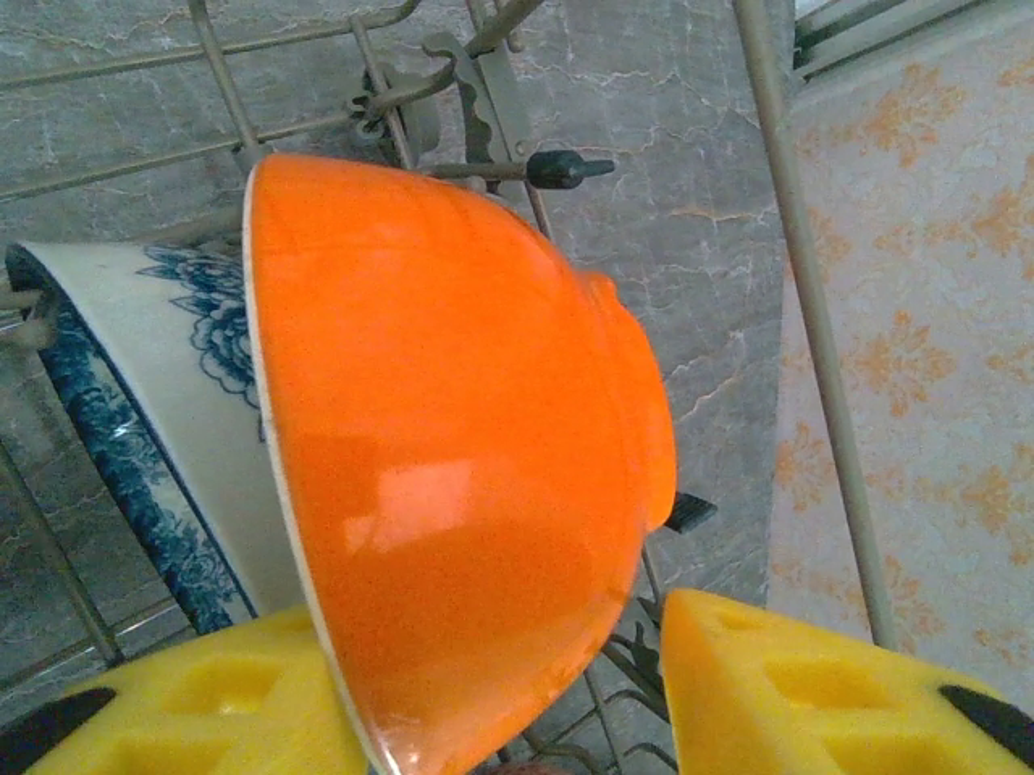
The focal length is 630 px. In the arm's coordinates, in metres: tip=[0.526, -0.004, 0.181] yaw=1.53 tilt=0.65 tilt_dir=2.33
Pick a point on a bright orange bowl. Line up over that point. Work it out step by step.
Bright orange bowl: at (469, 436)
Where the gripper would land: (526, 619)
Gap right in the image ≈ -0.014 m
Gap up in the image ≈ 0.029 m
Image right, in the arm's axes = (cos(yaw), sin(yaw)) = (cos(1.53), sin(1.53)) = (0.041, 0.999)
Image up, in the arm's axes = (-sin(yaw), cos(yaw)) = (-0.999, 0.041)
Move = gap right · image right + gap up · image up = -0.014 · (0.041, 0.999) + 0.029 · (-0.999, 0.041) = (-0.030, -0.013) m
Goal = tip + move = (0.526, -0.004) + (-0.030, -0.013) = (0.496, -0.017) m
Distance to move = √((-0.030)² + (-0.013)²) = 0.033 m
Lined up already (within 0.02 m)? 0.033 ≥ 0.02, so no
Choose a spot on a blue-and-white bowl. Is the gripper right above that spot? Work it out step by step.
Blue-and-white bowl: at (162, 388)
Where the gripper would land: (526, 619)
Gap right in the image ≈ -0.047 m
Gap up in the image ≈ 0.034 m
Image right, in the arm's axes = (cos(yaw), sin(yaw)) = (cos(1.53), sin(1.53)) = (0.041, 0.999)
Image up, in the arm's axes = (-sin(yaw), cos(yaw)) = (-0.999, 0.041)
Move = gap right · image right + gap up · image up = -0.047 · (0.041, 0.999) + 0.034 · (-0.999, 0.041) = (-0.036, -0.046) m
Goal = tip + move = (0.526, -0.004) + (-0.036, -0.046) = (0.490, -0.050) m
Distance to move = √((-0.036)² + (-0.046)²) = 0.058 m
Lined up (within 0.02 m)? 0.058 ≥ 0.02, so no
